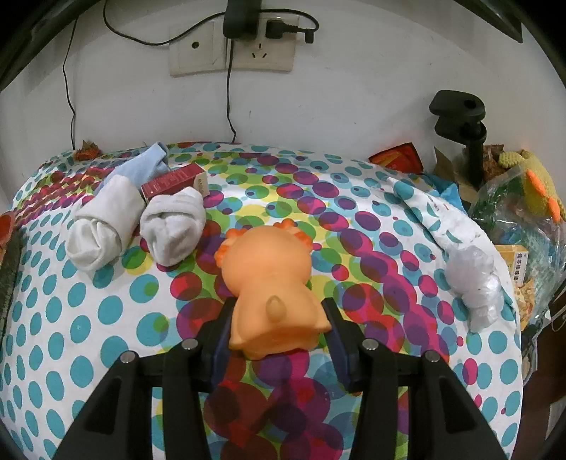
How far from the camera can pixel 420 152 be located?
270 mm

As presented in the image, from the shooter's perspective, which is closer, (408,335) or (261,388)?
(261,388)

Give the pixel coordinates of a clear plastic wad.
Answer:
(474, 280)

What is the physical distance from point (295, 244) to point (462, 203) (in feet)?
0.96

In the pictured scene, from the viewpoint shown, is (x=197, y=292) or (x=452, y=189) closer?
(x=197, y=292)

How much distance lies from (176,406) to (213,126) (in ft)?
1.08

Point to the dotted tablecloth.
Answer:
(88, 318)

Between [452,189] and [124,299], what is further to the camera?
[452,189]

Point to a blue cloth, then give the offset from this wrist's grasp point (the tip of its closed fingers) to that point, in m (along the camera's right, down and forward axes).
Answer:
[145,165], offset (-0.132, -0.114, 0.044)

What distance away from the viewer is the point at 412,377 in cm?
6.0

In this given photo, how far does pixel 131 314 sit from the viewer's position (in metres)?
0.12

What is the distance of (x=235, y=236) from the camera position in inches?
5.44

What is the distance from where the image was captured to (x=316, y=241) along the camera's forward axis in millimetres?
179

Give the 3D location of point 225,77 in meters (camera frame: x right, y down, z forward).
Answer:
(-0.072, -0.224, 0.222)

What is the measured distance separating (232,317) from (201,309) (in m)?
0.05

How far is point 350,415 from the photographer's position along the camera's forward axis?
0.09 m

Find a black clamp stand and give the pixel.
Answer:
(460, 120)

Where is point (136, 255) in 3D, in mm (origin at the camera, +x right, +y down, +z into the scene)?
(-120, 9, 155)

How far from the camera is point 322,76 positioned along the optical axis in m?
0.21

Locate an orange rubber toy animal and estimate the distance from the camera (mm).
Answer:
[271, 276], 105 mm

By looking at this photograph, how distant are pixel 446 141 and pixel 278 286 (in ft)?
1.18

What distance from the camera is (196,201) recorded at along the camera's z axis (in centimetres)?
16.1

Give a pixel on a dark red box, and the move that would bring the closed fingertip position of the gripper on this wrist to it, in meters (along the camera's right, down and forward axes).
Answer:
(173, 180), offset (-0.097, -0.095, 0.047)
